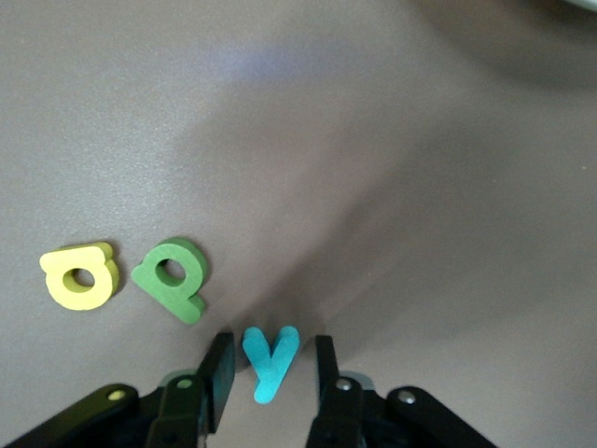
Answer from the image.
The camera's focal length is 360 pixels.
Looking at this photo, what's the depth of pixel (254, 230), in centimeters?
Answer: approx. 15 centimeters
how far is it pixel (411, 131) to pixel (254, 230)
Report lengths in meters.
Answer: approx. 0.07 meters
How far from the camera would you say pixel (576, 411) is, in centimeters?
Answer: approx. 18 centimeters
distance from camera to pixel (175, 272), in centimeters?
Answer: approx. 15 centimeters
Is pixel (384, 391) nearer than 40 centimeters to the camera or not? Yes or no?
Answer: yes
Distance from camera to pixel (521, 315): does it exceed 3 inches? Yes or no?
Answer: yes
